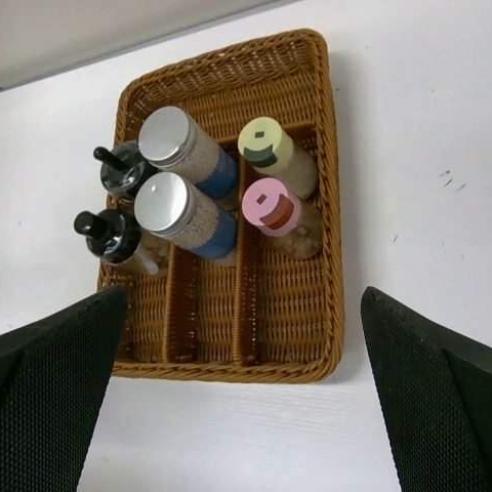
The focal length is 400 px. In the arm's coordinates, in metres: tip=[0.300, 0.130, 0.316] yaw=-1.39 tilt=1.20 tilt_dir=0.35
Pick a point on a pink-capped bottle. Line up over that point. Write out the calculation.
Pink-capped bottle: at (291, 222)
Going straight down, the gripper lands at: (371, 340)
Gap right in the image ≈ -0.049 m
Gap up in the image ≈ 0.101 m
Image right, in the arm's axes = (cos(yaw), sin(yaw)) = (cos(-1.39), sin(-1.39)) = (0.180, -0.984)
Image up, in the arm's axes = (-sin(yaw), cos(yaw)) = (0.984, 0.180)
Move = gap right · image right + gap up · image up = -0.049 · (0.180, -0.984) + 0.101 · (0.984, 0.180) = (0.091, 0.066) m
Goal = tip + move = (0.300, 0.130) + (0.091, 0.066) = (0.391, 0.196) m
Length of the move = √(0.091² + 0.066²) = 0.112 m
Lined up already (within 0.02 m)? 0.112 ≥ 0.02, so no
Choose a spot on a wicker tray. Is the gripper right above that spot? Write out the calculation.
Wicker tray: at (261, 320)
Going straight down, the gripper lands at: (371, 340)
Gap right in the image ≈ -0.116 m
Gap up in the image ≈ 0.024 m
Image right, in the arm's axes = (cos(yaw), sin(yaw)) = (cos(-1.39), sin(-1.39)) = (0.180, -0.984)
Image up, in the arm's axes = (-sin(yaw), cos(yaw)) = (0.984, 0.180)
Move = gap right · image right + gap up · image up = -0.116 · (0.180, -0.984) + 0.024 · (0.984, 0.180) = (0.003, 0.118) m
Goal = tip + move = (0.300, 0.130) + (0.003, 0.118) = (0.303, 0.248) m
Length of the move = √(0.003² + 0.118²) = 0.118 m
Lined up (within 0.02 m)? 0.118 ≥ 0.02, so no
